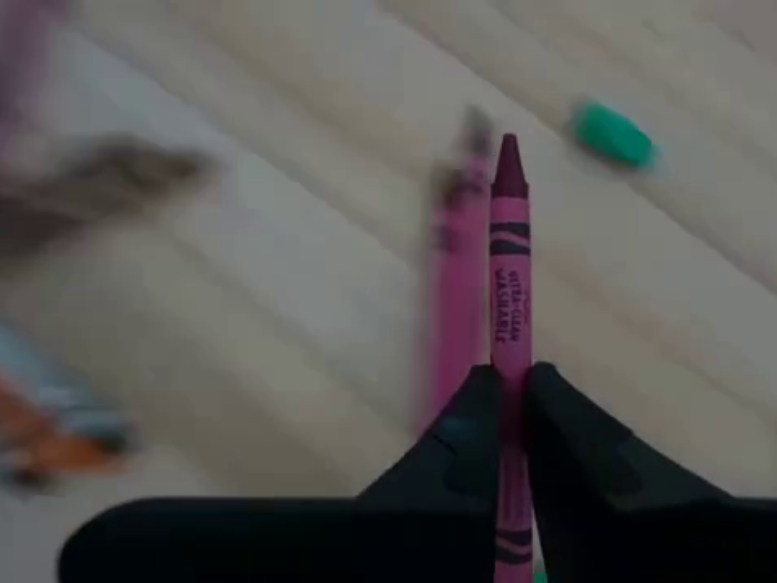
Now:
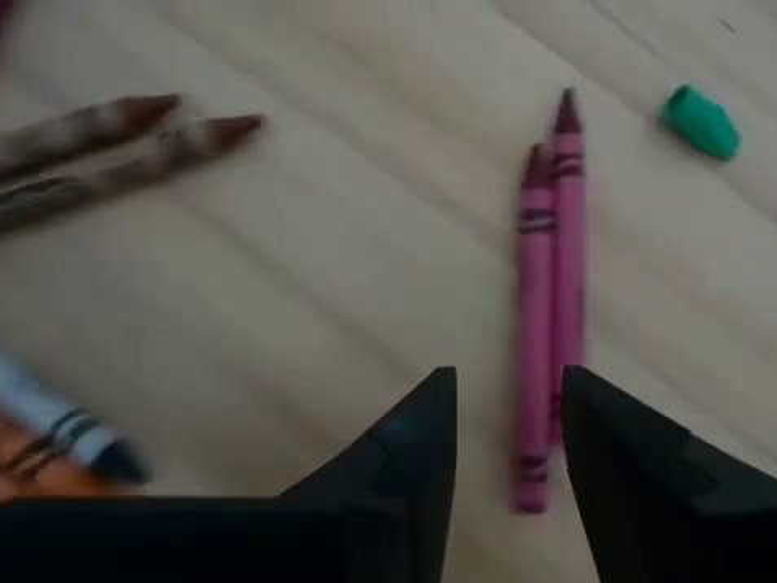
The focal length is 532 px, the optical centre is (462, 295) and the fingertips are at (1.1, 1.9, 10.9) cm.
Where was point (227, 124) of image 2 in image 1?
[178, 164]
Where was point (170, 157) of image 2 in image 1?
[140, 191]
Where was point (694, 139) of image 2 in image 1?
[605, 153]
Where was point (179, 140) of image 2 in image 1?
[144, 179]
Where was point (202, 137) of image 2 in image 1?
[161, 176]
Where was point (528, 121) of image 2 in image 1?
[441, 138]
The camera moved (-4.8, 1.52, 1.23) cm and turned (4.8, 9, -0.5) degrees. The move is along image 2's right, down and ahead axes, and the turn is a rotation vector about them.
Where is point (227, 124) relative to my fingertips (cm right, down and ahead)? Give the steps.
Match in image 1: (178, 164)
Lens distortion: small
With the camera's turn undone = (178, 164) rotated by (-4.8, -9, 0.5) degrees = (68, 196)
Shift in x = 68 − 227 = -159 px
Pixels from centre = 68 − 462 = -394 px
Depth = (focal length × move right − pixels from centre × move ahead) / shift = (532 × (-4.8) − (-394) × 1.23) / (-159) = (-2553.6 − (-484.62)) / (-159) = -2068.98 / (-159) = 13.0 cm
Right of the camera = (x − centre x) × depth / focal length = (227 − 462) × 13.0 / 532 = -5.7 cm
Down from the camera = (y − centre y) × depth / focal length = (124 − 295) × 13.0 / 532 = -4.2 cm
From the fingertips = (right, down, depth) − fingertips = (-5.7, -4.2, 13.0) − (1.1, 1.9, 10.9) = (-6.8, -6.1, 2.1) cm
Between the fingers? no
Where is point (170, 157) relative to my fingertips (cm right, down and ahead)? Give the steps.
Match in image 1: (140, 191)
Lens distortion: small
With the camera's turn undone = (140, 191) rotated by (-4.8, -9, 0.5) degrees = (19, 224)
Shift in x = 19 − 170 = -151 px
Pixels from centre = 19 − 462 = -443 px
Depth = (focal length × move right − pixels from centre × move ahead) / shift = (532 × (-4.8) − (-443) × 1.23) / (-151) = (-2553.6 − (-544.89)) / (-151) = -2008.71 / (-151) = 13.3 cm
Right of the camera = (x − centre x) × depth / focal length = (170 − 462) × 13.3 / 532 = -7.3 cm
Down from the camera = (y − centre y) × depth / focal length = (157 − 295) × 13.3 / 532 = -3.5 cm
From the fingertips = (right, down, depth) − fingertips = (-7.3, -3.5, 13.3) − (1.1, 1.9, 10.9) = (-8.4, -5.4, 2.4) cm
Between the fingers? no
